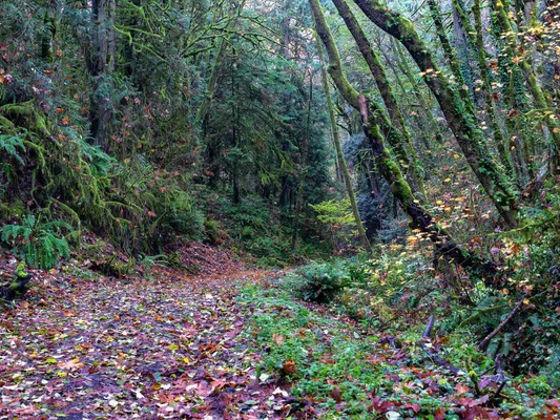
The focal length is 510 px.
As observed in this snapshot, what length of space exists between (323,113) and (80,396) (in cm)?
2314

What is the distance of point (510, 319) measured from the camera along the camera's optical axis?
641cm

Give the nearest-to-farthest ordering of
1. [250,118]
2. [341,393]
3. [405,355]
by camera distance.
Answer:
[341,393] → [405,355] → [250,118]

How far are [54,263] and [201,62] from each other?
14819mm

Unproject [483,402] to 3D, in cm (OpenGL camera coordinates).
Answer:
(154, -146, -390)

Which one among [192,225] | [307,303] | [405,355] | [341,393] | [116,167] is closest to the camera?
[341,393]

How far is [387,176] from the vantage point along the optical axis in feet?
27.0

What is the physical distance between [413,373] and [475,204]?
460 centimetres

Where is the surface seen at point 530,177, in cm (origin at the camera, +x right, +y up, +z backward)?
(402, 52, -830)

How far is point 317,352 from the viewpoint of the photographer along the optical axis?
5693 millimetres

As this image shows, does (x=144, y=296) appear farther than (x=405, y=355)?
Yes

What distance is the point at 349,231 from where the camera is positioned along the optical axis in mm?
25338

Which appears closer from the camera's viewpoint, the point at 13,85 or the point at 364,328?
the point at 364,328

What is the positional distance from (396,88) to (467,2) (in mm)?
3874

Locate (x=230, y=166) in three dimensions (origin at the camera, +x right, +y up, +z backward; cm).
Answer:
(-237, 209, -2449)

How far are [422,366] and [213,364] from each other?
2.24 m

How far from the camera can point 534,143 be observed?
877 centimetres

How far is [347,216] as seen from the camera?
72.0 ft

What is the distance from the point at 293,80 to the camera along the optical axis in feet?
86.3

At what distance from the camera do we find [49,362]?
536 centimetres

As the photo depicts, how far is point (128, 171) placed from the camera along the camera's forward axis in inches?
560

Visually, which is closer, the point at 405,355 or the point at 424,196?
the point at 405,355

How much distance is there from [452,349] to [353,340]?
51.2 inches
